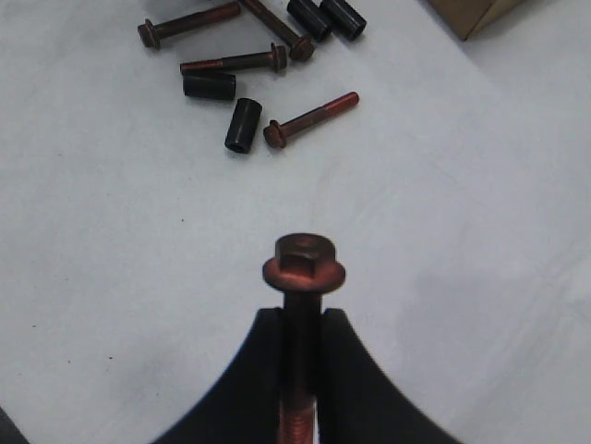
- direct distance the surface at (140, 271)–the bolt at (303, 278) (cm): 21.5
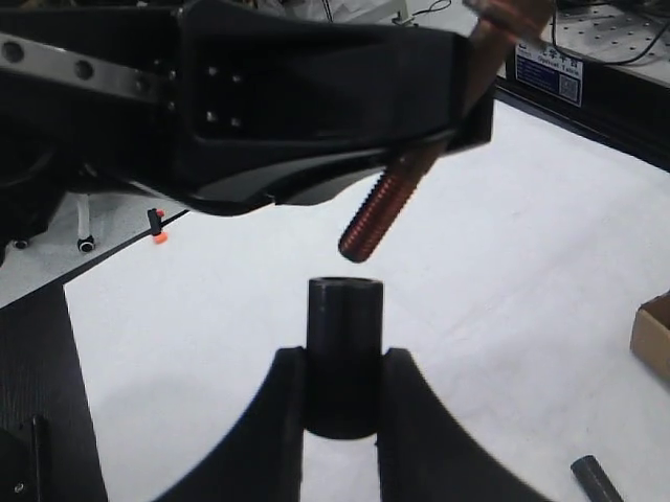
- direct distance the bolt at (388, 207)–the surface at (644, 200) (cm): 46.9
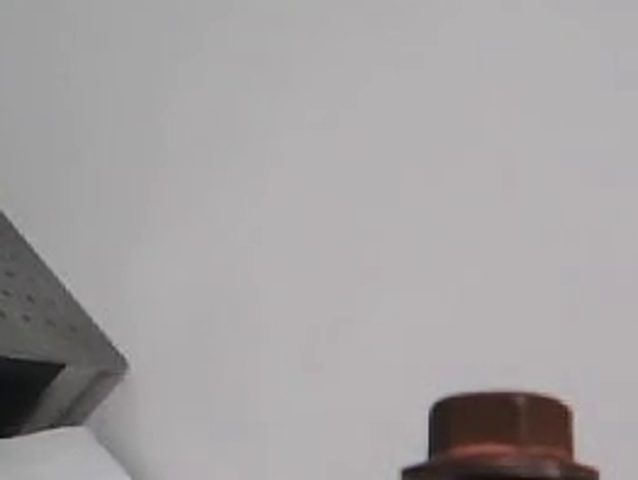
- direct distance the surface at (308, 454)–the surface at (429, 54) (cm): 27.0
